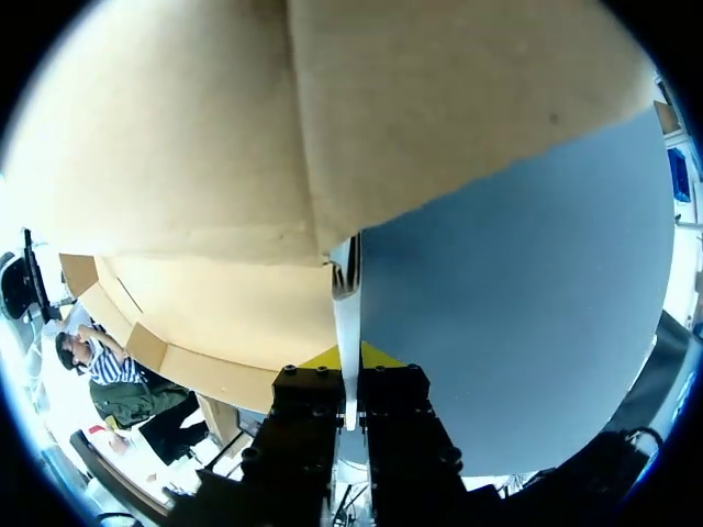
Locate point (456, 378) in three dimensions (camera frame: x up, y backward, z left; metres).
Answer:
(-0.104, -0.177, -0.093)

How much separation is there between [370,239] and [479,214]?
0.293 feet

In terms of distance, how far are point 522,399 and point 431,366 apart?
0.117m

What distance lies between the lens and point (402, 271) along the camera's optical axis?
0.180 m

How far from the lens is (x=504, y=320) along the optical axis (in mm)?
159

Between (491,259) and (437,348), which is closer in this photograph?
(491,259)

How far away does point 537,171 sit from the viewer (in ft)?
0.440

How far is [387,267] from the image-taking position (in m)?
0.183

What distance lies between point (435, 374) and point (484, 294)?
3.32 inches

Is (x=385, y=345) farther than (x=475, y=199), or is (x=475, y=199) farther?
(x=385, y=345)

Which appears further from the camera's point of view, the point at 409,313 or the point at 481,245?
the point at 409,313

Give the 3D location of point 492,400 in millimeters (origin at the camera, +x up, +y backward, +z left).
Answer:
(-135, -169, -137)

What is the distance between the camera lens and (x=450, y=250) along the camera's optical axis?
16.7 centimetres

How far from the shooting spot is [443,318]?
0.175 meters

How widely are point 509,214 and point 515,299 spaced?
6.9 centimetres

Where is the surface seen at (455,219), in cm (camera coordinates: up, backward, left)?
(3.4, -16.2, -7.7)

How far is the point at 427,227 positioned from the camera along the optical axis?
17.0cm

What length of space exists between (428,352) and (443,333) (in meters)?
0.022

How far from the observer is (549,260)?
14.1cm

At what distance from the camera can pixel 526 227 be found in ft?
0.476
